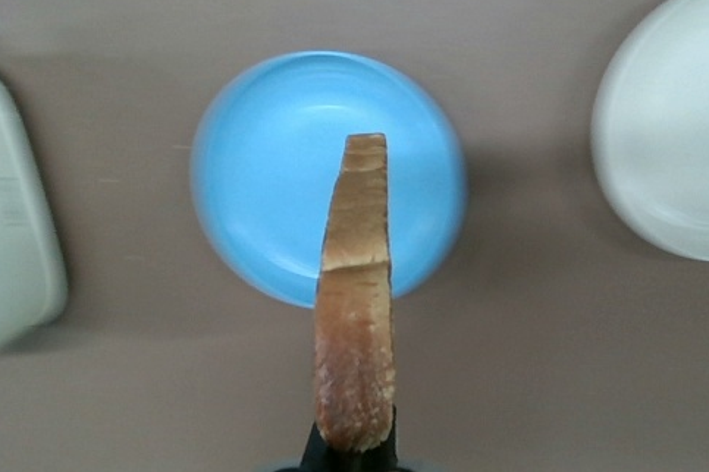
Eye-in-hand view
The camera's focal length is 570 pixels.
### Judging by the image, how wide do you think the bread slice at column 354, row 373 is?
17mm

### Camera-to-blue plate at column 273, row 131 range?
438mm

### Let me know the depth of the bread slice at column 354, row 373.
123mm

